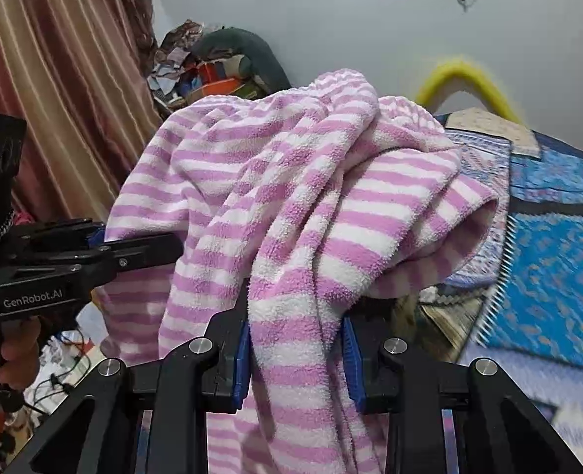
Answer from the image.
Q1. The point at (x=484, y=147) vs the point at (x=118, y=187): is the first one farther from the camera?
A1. no

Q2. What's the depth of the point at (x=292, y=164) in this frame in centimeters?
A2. 11.4

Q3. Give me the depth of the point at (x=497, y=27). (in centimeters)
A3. 77.4

